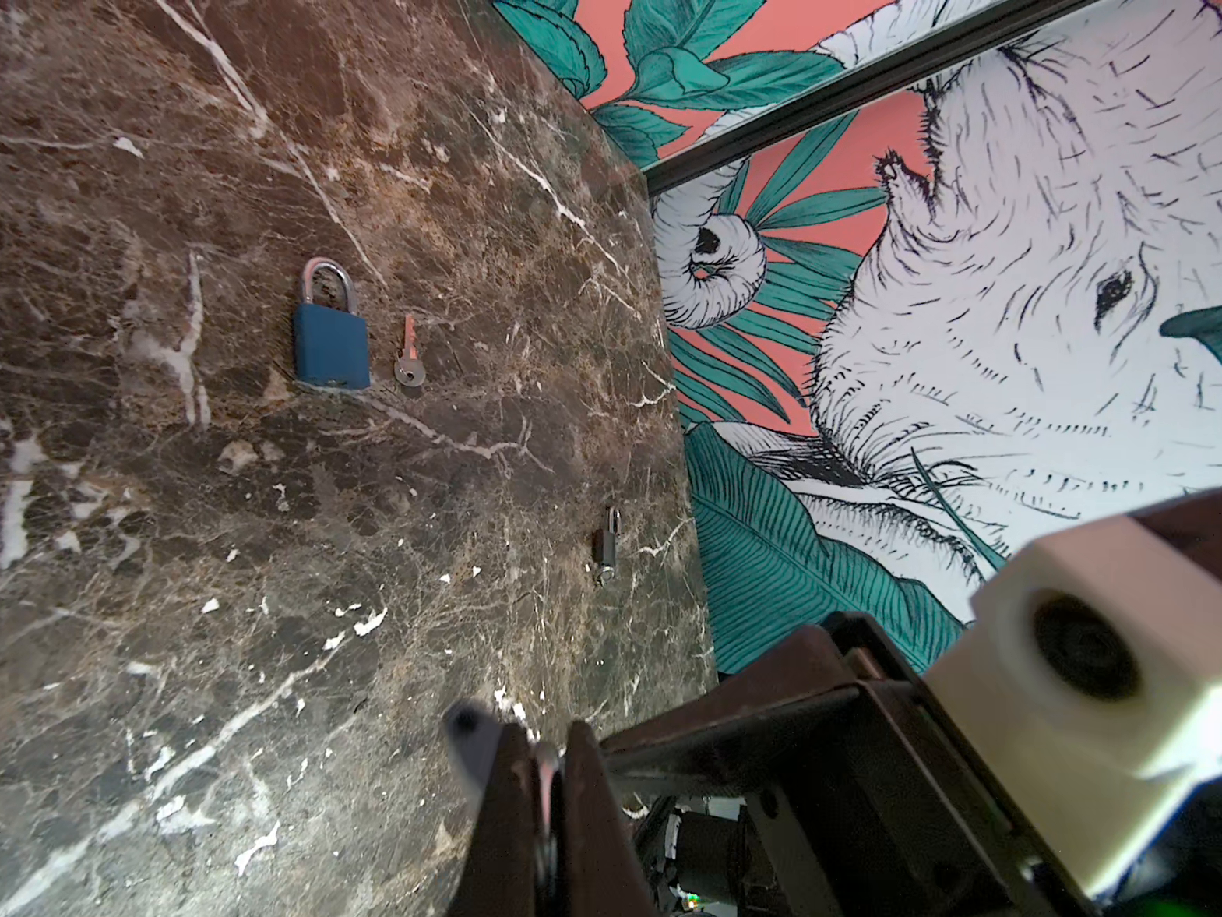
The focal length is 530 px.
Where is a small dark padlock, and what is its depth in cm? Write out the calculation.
Pixel: (606, 540)
Endpoints: (600, 585), (610, 506)
Apparent size = sqrt((610 - 600)^2 + (585 - 506)^2) = 80 px
Physical size ≈ 7.3 cm
Depth = focal length * physical size / apparent size = 530 * 7.3 / 80 = 48.4 cm
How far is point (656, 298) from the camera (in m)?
0.741
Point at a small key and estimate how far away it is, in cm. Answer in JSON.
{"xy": [409, 368], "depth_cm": 32.2}
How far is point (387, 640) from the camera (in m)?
0.283
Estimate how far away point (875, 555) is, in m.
0.691
